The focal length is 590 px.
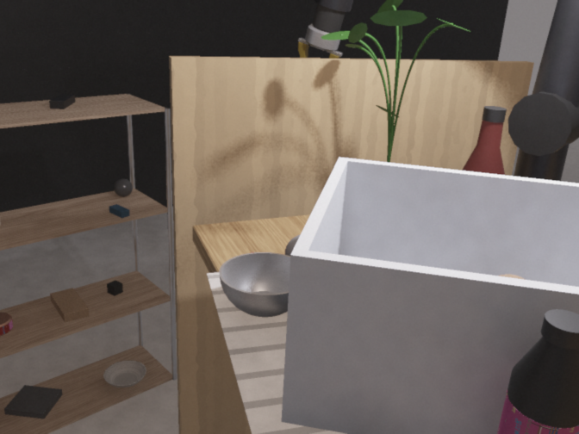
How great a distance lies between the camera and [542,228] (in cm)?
71.3

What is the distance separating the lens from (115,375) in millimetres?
1976

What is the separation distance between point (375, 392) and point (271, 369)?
0.139 m

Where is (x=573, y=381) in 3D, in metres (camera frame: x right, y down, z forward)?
(0.193, 0.111, 0.392)

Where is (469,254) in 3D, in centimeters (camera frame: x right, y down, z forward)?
(23.0, 4.8, 74.5)

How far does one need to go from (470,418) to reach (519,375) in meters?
0.101

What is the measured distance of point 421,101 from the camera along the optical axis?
3.726 feet

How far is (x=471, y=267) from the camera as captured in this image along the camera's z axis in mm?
750

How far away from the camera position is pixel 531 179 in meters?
0.702

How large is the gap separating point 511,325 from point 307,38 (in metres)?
0.821

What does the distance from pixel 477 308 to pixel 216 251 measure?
484mm

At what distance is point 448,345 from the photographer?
47.4 centimetres

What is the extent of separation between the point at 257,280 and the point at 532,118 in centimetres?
48.4

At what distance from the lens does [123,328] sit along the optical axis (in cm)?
225.9

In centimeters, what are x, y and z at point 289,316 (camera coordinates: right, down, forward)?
(0.0, 8.4, 49.6)

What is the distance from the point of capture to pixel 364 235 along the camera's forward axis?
766 millimetres

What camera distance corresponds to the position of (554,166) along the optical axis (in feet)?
2.955
